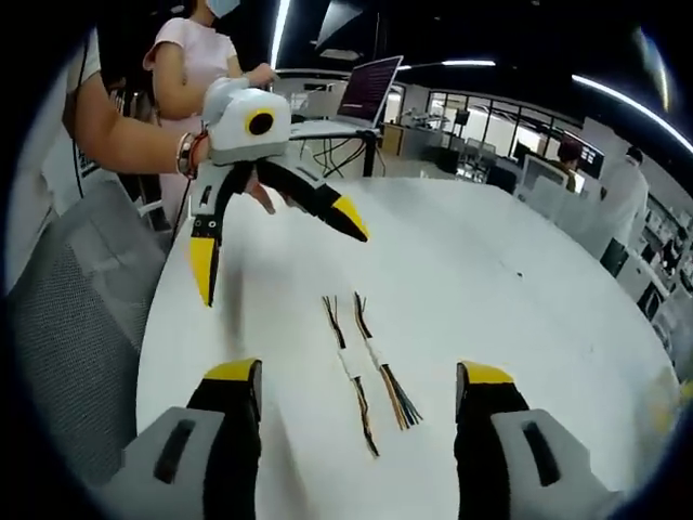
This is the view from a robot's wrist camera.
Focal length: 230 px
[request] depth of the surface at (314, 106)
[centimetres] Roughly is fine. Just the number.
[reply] 448
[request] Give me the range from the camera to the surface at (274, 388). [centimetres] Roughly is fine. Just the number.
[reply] 17
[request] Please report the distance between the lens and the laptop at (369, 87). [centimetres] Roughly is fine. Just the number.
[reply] 56
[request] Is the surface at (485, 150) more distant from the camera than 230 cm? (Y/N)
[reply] Y.
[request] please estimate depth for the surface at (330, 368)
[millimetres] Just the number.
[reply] 198
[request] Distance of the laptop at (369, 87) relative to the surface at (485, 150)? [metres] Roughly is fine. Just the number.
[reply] 4.50
